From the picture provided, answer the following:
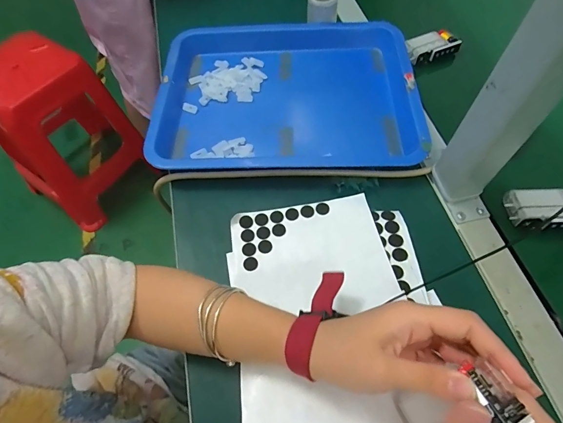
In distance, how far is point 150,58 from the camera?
0.77 meters

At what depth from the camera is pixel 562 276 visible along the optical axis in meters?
0.69

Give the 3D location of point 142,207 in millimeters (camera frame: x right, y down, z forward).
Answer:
(-494, -15, 1252)

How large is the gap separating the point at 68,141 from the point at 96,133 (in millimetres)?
112

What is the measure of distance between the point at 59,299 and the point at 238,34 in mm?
427

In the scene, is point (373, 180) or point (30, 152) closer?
point (373, 180)

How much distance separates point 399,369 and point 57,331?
229mm

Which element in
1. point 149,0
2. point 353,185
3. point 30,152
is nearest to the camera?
point 353,185

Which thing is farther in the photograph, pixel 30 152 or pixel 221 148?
pixel 30 152

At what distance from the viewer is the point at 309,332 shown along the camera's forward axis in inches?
9.70

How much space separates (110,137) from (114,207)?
345mm

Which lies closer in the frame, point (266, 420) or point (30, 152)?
point (266, 420)

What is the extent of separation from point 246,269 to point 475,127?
0.25 meters

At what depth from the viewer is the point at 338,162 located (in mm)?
406

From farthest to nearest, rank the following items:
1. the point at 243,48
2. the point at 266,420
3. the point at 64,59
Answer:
the point at 64,59, the point at 243,48, the point at 266,420

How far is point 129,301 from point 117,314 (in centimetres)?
1.3

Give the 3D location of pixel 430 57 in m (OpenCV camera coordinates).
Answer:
(0.217, -0.225, 0.515)

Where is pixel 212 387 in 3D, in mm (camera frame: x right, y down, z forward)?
(-61, 155, 311)

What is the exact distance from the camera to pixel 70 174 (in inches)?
45.38

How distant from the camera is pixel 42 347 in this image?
0.23 m

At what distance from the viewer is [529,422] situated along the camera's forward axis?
183mm

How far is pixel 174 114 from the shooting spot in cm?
47.0

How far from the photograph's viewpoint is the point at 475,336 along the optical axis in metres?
0.21
